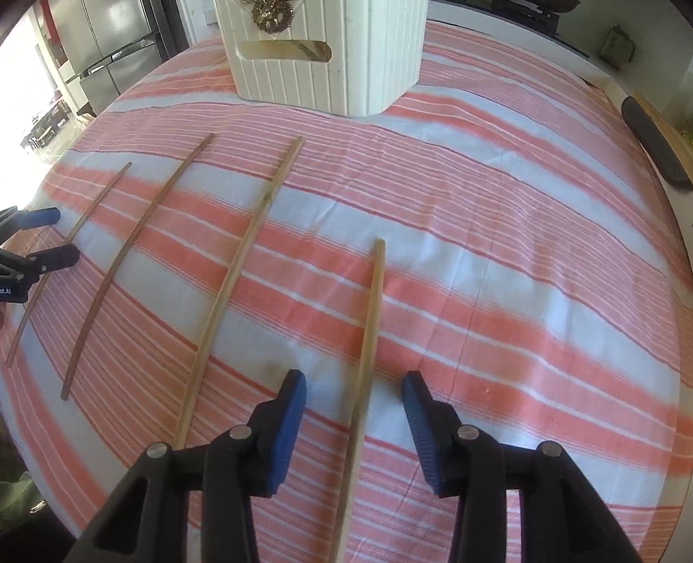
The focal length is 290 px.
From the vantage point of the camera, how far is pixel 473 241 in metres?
0.150

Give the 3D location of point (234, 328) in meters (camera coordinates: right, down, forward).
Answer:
(-0.054, 0.022, 0.132)

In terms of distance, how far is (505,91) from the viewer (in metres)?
0.234

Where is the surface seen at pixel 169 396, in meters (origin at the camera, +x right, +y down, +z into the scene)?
(-0.089, 0.056, 0.117)

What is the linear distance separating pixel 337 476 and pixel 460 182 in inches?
7.08

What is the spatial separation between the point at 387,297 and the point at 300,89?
185mm

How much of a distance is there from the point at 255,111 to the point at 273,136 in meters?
0.048

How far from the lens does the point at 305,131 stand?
0.196 metres

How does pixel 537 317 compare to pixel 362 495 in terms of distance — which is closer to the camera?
pixel 362 495

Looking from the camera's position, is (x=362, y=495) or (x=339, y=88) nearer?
(x=362, y=495)

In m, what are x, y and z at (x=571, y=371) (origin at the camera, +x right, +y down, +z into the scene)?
(0.121, 0.046, 0.114)

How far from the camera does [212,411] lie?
11.3 centimetres

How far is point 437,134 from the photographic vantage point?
0.633 ft

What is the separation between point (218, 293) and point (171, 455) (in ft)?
0.301

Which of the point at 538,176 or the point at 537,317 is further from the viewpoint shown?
the point at 538,176

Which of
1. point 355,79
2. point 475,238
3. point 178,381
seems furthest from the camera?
point 355,79

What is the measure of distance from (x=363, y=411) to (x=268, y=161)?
0.166 m

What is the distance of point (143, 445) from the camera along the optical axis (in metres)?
0.103

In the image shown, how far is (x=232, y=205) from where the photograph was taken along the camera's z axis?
0.167 m

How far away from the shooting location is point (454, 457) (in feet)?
0.216

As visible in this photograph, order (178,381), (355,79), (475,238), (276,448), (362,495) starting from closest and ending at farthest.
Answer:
(276,448)
(362,495)
(178,381)
(475,238)
(355,79)

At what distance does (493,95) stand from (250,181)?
0.839 feet

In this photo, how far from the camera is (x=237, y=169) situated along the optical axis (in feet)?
0.597
